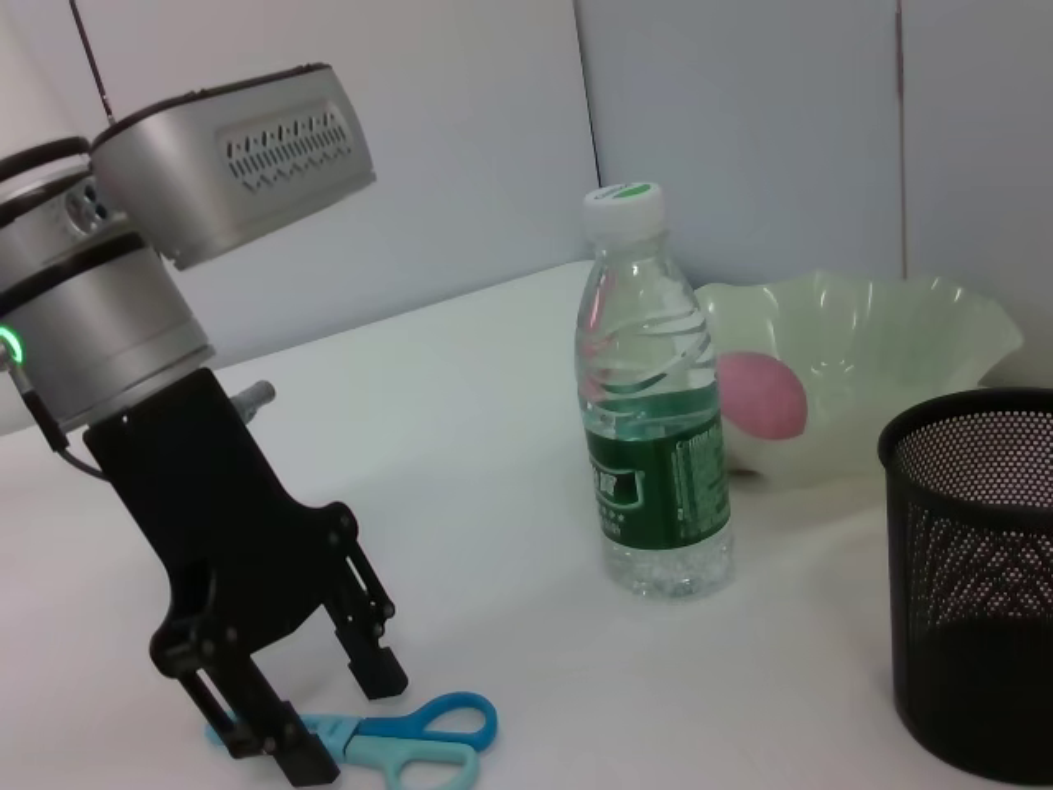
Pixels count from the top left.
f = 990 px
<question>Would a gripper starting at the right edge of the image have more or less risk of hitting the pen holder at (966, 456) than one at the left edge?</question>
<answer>More</answer>
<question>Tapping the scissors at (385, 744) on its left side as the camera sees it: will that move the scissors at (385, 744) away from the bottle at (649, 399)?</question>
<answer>No</answer>
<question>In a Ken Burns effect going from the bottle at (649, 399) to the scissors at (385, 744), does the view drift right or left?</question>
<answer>Left</answer>
